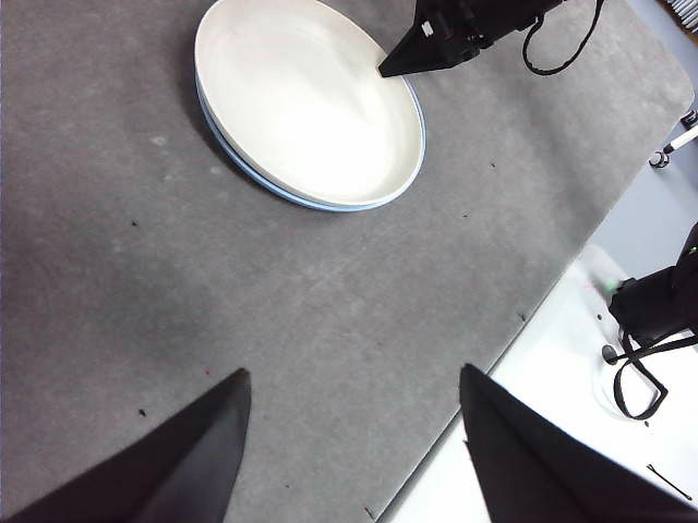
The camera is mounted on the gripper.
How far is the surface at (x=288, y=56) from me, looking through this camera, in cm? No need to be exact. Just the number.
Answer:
44
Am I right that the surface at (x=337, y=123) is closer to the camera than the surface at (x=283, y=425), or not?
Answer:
No.
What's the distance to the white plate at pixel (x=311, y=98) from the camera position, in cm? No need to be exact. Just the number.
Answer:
44
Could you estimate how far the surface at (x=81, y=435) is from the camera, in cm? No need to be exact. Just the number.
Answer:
28
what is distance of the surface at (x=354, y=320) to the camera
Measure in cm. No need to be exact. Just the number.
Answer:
38
